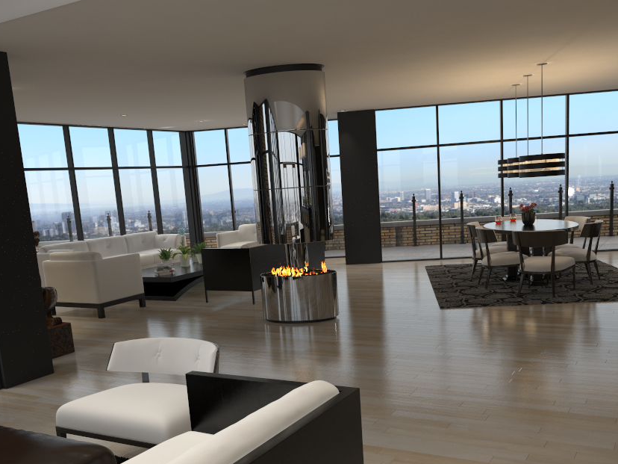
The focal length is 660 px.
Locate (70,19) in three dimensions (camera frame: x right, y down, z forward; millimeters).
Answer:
(-1645, -1453, 4778)

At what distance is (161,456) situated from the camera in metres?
2.48

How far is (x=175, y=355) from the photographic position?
3815 millimetres

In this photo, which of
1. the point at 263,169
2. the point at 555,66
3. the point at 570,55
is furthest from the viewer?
the point at 555,66

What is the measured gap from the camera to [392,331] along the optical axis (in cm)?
659

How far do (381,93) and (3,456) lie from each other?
8.11 m

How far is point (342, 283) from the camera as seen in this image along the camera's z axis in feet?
32.8

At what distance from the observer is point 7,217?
555 cm

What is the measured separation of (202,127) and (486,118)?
536 cm

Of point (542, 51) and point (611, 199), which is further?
point (611, 199)

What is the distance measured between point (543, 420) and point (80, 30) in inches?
167

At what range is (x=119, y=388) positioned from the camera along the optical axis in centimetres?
365

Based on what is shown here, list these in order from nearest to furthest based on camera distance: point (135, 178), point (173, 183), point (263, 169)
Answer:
1. point (263, 169)
2. point (135, 178)
3. point (173, 183)

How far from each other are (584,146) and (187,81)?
23.9 ft

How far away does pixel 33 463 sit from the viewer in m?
2.60

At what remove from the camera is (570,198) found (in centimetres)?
1173

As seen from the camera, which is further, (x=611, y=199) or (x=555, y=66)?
(x=611, y=199)

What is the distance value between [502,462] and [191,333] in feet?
14.5

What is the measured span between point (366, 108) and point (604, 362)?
25.0 feet

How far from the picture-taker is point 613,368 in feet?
15.9

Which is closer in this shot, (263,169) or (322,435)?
(322,435)

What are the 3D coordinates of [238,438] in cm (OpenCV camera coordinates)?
(-21, 61, 188)

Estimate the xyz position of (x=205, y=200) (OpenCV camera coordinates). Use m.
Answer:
(-2.15, -0.64, 13.90)
